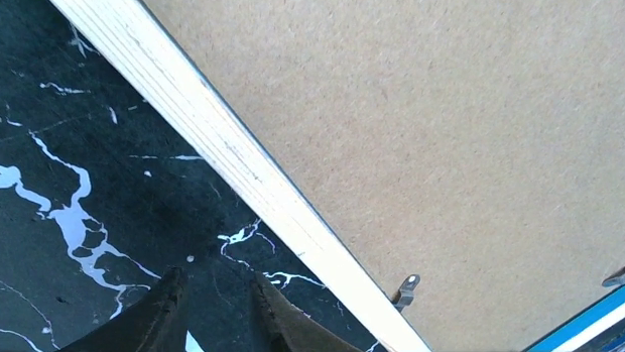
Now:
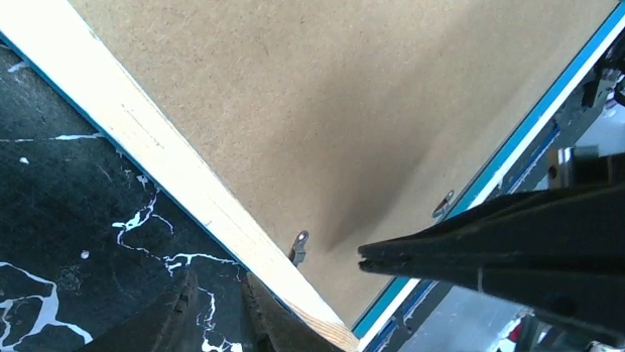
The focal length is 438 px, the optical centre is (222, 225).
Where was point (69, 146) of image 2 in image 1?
[186, 165]
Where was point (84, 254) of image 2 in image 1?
[189, 258]
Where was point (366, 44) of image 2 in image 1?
[514, 86]
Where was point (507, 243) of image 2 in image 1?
out of view
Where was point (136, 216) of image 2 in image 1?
[240, 232]
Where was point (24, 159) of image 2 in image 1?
[148, 173]
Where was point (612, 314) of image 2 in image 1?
moved
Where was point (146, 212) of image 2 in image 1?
[250, 229]
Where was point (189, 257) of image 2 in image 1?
[288, 277]
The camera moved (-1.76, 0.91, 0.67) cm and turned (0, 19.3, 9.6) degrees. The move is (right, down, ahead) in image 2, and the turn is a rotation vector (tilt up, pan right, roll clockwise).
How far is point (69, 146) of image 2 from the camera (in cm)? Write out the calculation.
Match in image 1: (186, 165)
Lens distortion: small
With the camera's turn undone = (186, 165) rotated by (0, -19.3, -9.6) degrees = (17, 180)
Parallax in x = 17 - 69 = -52 px
Pixels from centre = 17 - 222 = -205 px
Depth = (focal length * move right - pixels from centre * move ahead) / parallax = (438 * (-1.76) - (-205) * 0.67) / (-52) = (-770.88 - (-137.35)) / (-52) = -633.53 / (-52) = 12.2 cm
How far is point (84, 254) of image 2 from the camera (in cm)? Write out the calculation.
Match in image 1: (189, 258)
Lens distortion: small
With the camera's turn undone = (189, 258) rotated by (0, -19.3, -9.6) degrees = (38, 279)
Parallax in x = 38 - 84 = -46 px
Pixels from centre = 38 - 222 = -184 px
Depth = (focal length * move right - pixels from centre * move ahead) / parallax = (438 * (-1.76) - (-184) * 0.67) / (-46) = (-770.88 - (-123.28)) / (-46) = -647.6 / (-46) = 14.1 cm
